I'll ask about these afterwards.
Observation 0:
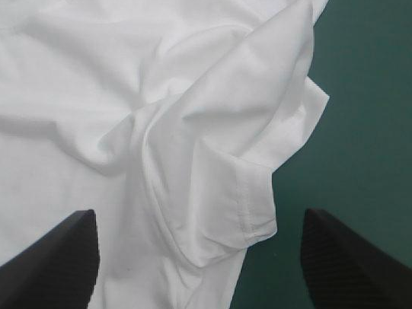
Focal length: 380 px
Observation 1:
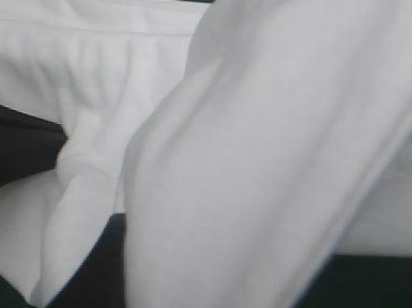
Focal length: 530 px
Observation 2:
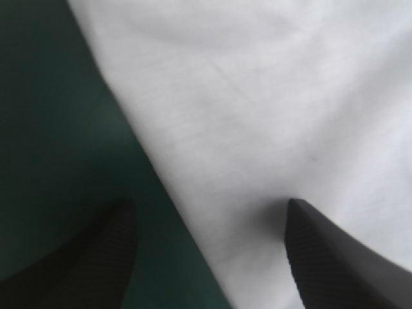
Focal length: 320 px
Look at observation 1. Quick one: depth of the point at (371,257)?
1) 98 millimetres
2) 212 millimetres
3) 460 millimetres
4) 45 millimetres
2

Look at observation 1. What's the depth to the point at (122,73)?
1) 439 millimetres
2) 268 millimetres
2

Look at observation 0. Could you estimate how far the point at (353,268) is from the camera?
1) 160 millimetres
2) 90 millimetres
2

